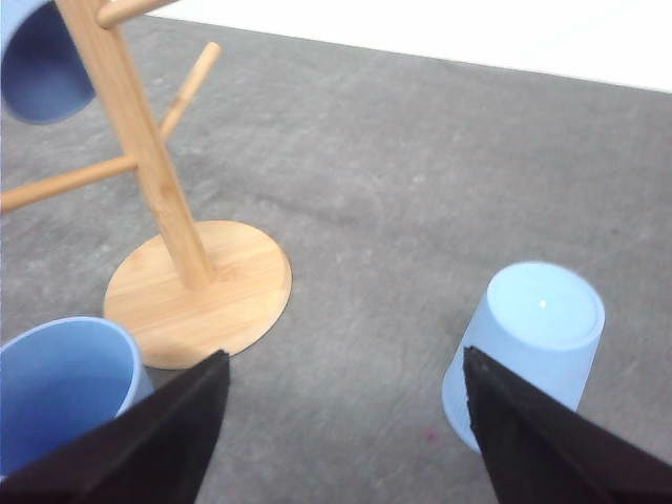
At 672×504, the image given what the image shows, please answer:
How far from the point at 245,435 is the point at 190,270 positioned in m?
0.13

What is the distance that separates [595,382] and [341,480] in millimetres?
187

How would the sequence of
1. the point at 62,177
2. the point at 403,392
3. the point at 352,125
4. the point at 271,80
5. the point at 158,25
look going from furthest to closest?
the point at 158,25
the point at 271,80
the point at 352,125
the point at 403,392
the point at 62,177

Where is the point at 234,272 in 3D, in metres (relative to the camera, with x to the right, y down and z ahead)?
(-0.093, 0.018, 0.399)

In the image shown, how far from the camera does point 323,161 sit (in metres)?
0.53

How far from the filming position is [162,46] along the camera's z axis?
771 mm

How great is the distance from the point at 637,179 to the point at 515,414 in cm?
48.2

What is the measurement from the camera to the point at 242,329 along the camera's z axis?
0.36m

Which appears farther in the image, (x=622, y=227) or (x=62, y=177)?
(x=622, y=227)

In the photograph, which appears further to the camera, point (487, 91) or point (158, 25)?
point (158, 25)

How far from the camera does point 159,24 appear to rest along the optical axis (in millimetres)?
841

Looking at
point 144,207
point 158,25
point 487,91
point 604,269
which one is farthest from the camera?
point 158,25

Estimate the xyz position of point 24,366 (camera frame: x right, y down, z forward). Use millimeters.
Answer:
(-168, 61, 250)

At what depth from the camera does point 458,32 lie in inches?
26.26

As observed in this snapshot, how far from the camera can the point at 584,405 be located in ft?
1.05

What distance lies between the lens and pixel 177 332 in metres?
0.36

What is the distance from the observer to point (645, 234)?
429 millimetres

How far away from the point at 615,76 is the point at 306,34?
0.46 meters

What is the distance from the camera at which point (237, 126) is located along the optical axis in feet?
1.93

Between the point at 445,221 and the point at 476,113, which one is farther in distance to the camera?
the point at 476,113

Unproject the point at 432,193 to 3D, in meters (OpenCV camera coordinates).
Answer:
(0.088, -0.058, 0.480)

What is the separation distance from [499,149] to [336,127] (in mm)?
191

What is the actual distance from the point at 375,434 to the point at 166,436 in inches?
9.66
